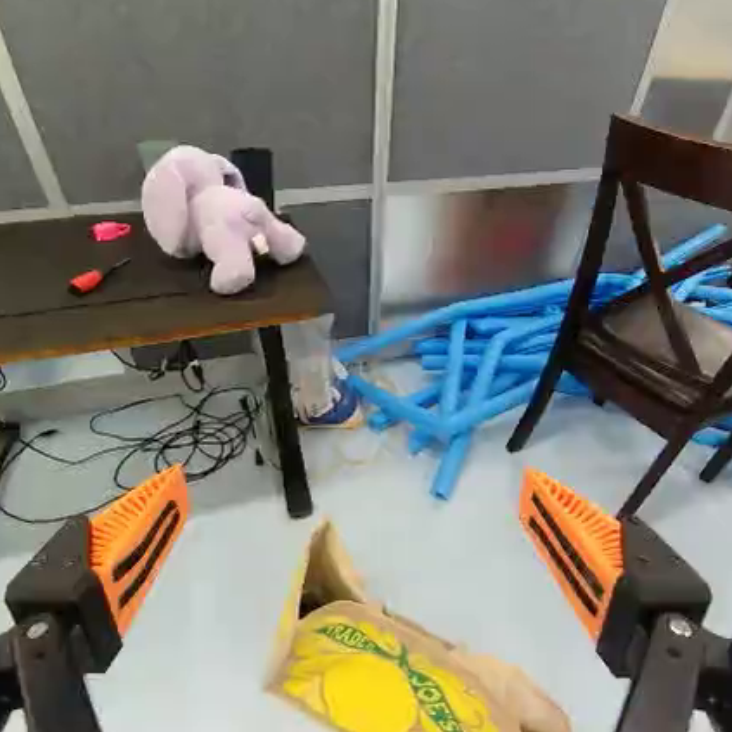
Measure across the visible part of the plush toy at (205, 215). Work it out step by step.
Actual size ~ 25.5 cm
Edges: (156, 165), (253, 264)
Size in the image = sqrt((253 - 156)**2 + (264 - 165)**2) = 139 px
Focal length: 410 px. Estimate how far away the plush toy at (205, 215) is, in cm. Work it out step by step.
Depth = focal length * actual size / size in the image = 410 * 25.5 / 139 = 75.2 cm
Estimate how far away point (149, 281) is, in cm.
82.0
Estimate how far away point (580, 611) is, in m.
0.13
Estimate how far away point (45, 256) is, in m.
0.89
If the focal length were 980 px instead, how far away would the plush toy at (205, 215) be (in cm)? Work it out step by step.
Depth = focal length * actual size / size in the image = 980 * 25.5 / 139 = 179.8 cm
